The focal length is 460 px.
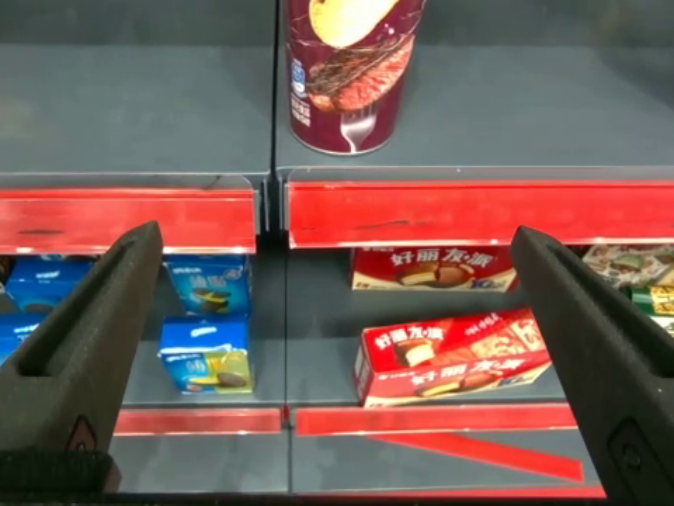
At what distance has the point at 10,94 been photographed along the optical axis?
27.4cm

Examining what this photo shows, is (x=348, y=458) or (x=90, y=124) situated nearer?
(x=90, y=124)

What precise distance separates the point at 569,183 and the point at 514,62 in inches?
4.18

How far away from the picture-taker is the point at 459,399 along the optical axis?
524 millimetres

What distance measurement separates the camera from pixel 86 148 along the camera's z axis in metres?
0.250

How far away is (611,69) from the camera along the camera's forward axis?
31.9cm

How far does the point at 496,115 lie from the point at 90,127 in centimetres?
24.4

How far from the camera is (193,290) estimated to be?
48.3 centimetres

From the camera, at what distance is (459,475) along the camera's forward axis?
2.366 ft

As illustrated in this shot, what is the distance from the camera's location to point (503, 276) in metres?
0.580

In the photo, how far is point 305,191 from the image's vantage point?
25.0 cm

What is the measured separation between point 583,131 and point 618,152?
0.075 feet

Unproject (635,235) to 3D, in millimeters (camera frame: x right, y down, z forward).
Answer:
(170, -10, 272)

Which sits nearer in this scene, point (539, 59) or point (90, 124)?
point (90, 124)

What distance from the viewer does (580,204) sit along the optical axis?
0.265m

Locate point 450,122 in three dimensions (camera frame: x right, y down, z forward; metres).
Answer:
(0.067, -0.078, 0.282)

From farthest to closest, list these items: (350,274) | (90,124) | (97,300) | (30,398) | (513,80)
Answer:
(350,274) → (513,80) → (90,124) → (97,300) → (30,398)

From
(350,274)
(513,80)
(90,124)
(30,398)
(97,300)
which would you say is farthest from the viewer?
(350,274)

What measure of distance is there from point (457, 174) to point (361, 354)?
0.262 m

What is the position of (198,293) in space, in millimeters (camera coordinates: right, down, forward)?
(-151, 43, 488)

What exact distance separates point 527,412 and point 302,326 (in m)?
0.273

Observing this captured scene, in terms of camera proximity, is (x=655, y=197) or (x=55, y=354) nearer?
(x=55, y=354)

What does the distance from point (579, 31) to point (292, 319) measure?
0.393m
